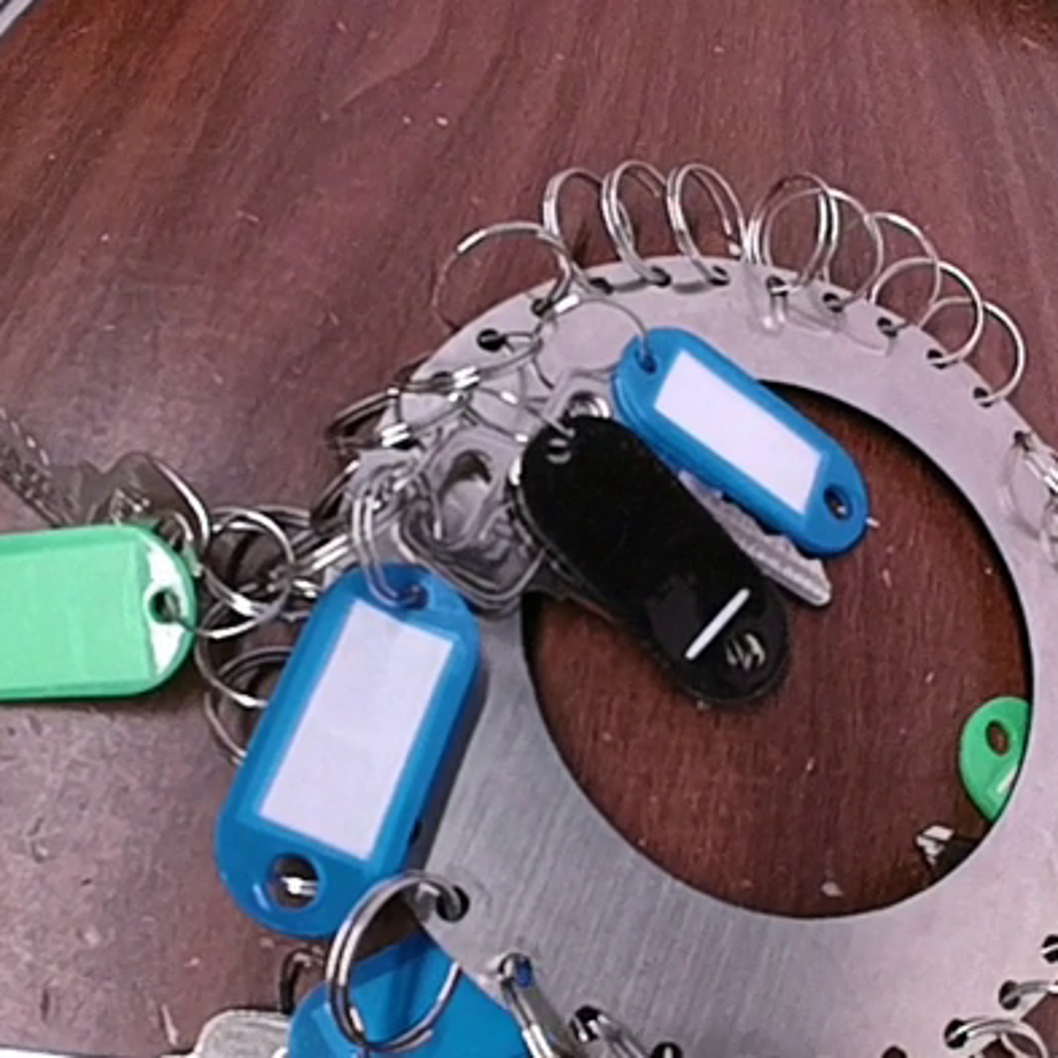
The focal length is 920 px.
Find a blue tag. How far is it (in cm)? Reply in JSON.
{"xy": [717, 424], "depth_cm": 13.5}
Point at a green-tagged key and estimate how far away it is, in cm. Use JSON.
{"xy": [57, 612], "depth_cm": 10.5}
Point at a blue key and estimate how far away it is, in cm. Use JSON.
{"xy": [477, 1048], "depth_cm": 10.2}
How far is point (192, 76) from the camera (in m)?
0.146
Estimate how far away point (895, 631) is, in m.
0.144
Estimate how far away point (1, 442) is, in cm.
11.8
